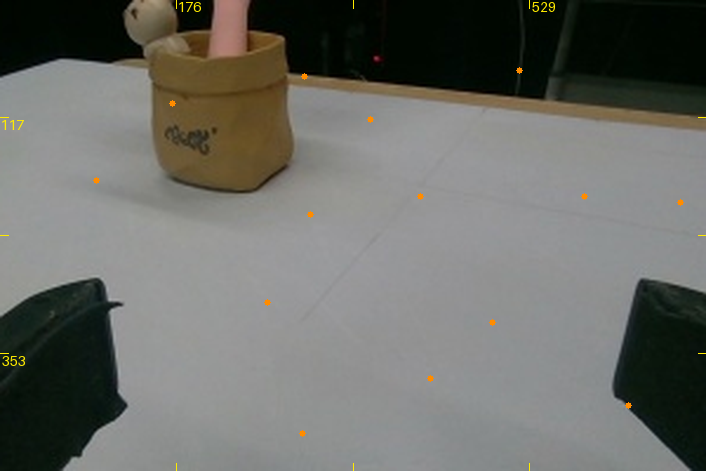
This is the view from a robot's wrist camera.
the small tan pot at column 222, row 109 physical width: 76 millimetres
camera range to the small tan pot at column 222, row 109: 271 millimetres
